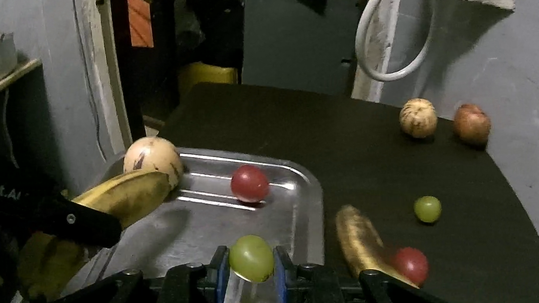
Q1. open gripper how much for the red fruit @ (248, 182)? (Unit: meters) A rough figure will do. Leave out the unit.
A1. 0.03

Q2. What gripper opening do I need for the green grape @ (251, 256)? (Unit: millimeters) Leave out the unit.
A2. 24

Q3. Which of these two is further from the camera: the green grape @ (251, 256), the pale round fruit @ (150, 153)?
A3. pale round fruit

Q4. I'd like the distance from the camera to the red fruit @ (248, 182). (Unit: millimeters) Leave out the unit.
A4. 230

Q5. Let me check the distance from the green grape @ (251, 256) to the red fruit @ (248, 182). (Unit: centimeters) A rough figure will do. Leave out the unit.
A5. 10

